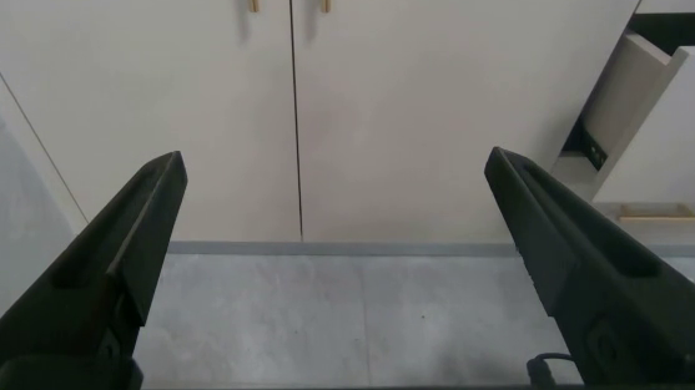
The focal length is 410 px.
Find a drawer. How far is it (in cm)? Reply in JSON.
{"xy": [646, 111], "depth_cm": 44.5}
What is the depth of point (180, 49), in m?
0.498
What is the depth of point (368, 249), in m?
0.836
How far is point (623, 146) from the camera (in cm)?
48.2
